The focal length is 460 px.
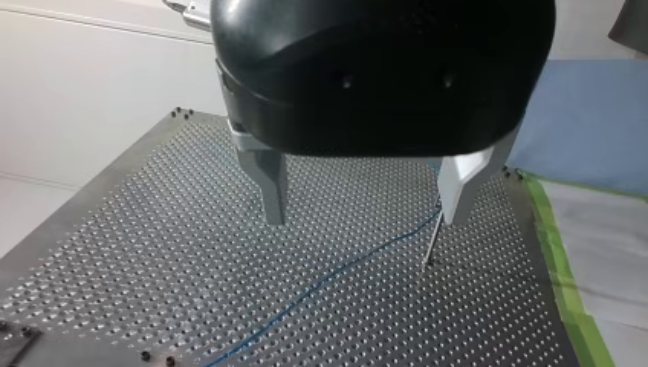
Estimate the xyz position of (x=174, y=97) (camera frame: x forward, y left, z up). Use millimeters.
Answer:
(1609, 533, 349)

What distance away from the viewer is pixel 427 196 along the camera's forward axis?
91.7cm

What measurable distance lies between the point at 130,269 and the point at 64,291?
82mm

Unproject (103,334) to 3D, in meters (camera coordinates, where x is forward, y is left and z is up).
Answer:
(0.553, 0.268, -0.161)

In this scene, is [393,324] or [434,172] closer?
[393,324]

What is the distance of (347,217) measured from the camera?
0.82 m

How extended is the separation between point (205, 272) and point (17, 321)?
8.91 inches

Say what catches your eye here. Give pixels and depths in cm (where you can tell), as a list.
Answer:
- thin post [430, 251]: 73.5 cm
- cable [335, 271]

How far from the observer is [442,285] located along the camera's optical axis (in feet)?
2.31

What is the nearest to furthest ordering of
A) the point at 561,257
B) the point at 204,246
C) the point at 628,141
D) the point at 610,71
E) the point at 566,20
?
the point at 204,246
the point at 561,257
the point at 628,141
the point at 610,71
the point at 566,20

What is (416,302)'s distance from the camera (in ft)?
2.18

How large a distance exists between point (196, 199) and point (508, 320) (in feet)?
1.75

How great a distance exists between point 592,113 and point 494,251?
716mm

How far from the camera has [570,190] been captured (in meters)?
1.03

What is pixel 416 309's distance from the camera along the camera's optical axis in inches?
25.68

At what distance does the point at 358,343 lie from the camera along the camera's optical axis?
591 millimetres

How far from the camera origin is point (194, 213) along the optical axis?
775mm

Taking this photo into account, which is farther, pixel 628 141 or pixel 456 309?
pixel 628 141
